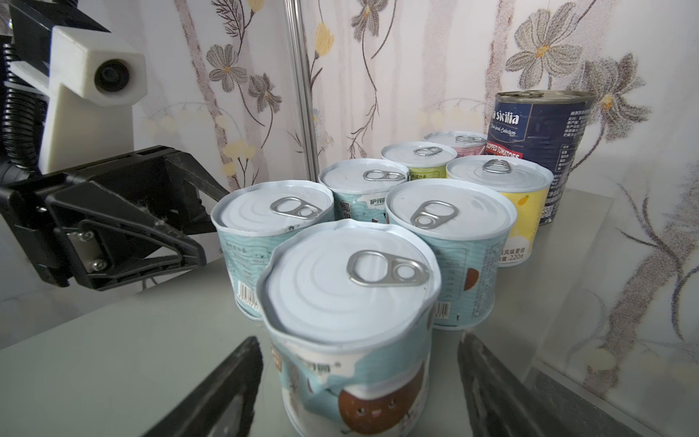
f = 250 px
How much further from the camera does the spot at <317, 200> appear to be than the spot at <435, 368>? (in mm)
Estimated 36 millimeters.
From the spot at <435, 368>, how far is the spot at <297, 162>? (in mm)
Estimated: 792 millimeters.
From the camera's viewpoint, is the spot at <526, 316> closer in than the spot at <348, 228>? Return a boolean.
False
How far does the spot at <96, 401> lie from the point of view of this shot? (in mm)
120 millimeters, roughly.
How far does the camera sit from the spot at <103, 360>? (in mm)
Estimated at 138 millimeters.
